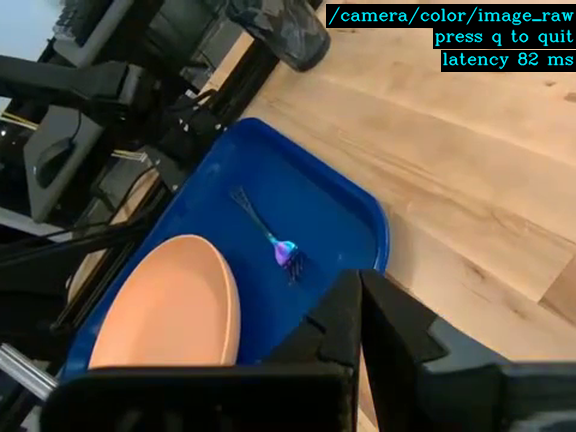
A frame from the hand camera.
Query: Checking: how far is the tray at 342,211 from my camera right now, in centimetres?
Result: 36.5 cm
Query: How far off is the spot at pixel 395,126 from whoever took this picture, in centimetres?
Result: 36.9 cm
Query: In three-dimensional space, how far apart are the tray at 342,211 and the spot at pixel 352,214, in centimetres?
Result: 1.2 cm
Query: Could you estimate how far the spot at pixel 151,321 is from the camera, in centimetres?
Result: 49.7 cm
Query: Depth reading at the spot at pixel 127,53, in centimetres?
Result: 84.4 cm
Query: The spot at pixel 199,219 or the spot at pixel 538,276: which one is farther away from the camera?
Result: the spot at pixel 199,219
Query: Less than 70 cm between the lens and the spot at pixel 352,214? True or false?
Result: true
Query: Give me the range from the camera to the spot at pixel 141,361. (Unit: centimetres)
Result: 47.7 cm
